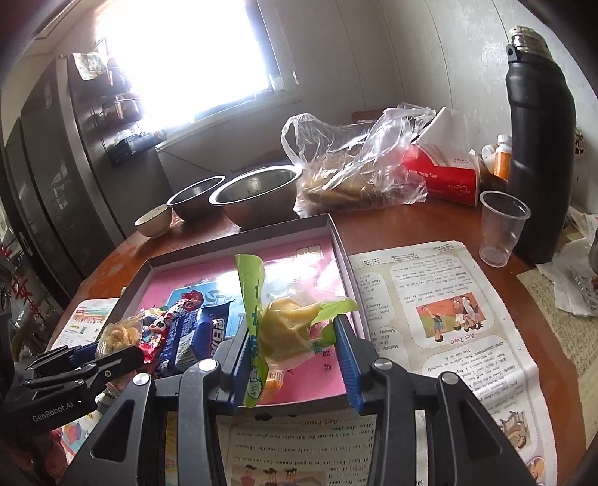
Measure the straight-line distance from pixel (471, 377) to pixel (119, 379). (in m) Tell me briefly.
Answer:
Around 0.270 m, point to point.
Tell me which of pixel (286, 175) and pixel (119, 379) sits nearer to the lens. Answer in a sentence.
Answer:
That would be pixel (119, 379).
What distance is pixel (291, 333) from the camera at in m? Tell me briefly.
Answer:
0.106 m from the camera.
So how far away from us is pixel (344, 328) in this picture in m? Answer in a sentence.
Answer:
It's about 0.103 m away.
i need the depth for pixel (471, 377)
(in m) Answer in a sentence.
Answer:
I'd estimate 0.122 m.
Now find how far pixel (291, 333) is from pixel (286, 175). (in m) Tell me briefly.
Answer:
Roughly 0.374 m in a straight line.
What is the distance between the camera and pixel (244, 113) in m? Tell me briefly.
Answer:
1.073 m, roughly.
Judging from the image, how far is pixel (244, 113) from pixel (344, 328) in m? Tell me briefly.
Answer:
Estimated: 1.335 m.
